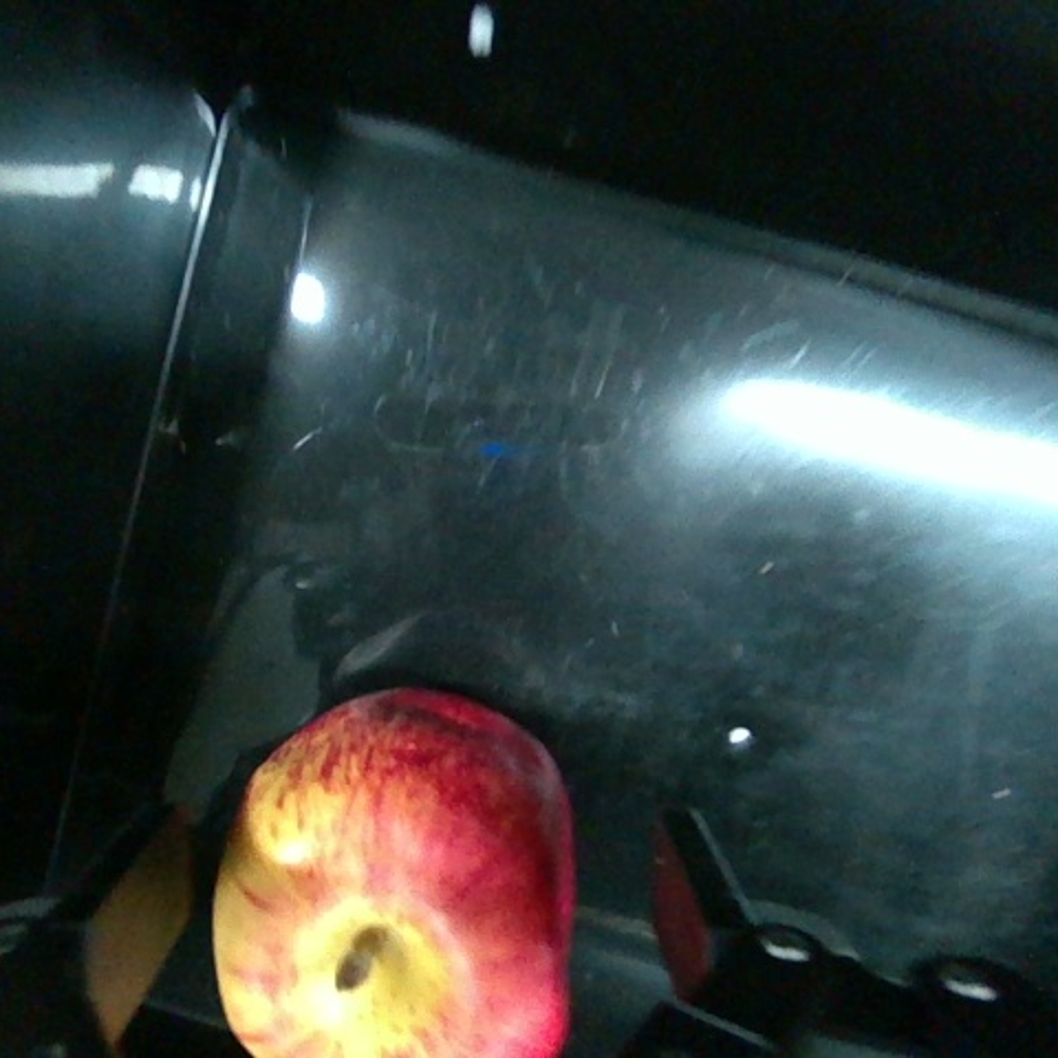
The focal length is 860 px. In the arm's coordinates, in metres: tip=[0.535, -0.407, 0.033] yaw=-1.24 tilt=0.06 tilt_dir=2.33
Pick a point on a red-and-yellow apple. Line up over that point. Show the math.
Red-and-yellow apple: pixel (397, 880)
Spot straight below the gripper: (418, 861)
Offset right in the image ≈ 0.001 m
Offset up in the image ≈ 0.016 m (measured parallel to the ground, though from here the point appears below the landing spot)
Image right, in the arm's axes = (cos(yaw), sin(yaw)) = (cos(-1.24), sin(-1.24)) = (0.325, -0.946)
Image up, in the arm's axes = (-sin(yaw), cos(yaw)) = (0.946, 0.325)
Move = offset right × image right + offset up × image up = 0.001 × (0.325, -0.946) + 0.016 × (0.946, 0.325) = (0.015, 0.004) m
New position = tip + move = (0.535, -0.407) + (0.015, 0.004) = (0.550, -0.403) m
Length of the move = √(0.015² + 0.004²) = 0.016 m
Lined up to begin with (within 0.02 m)? 0.016 < 0.02, so yes
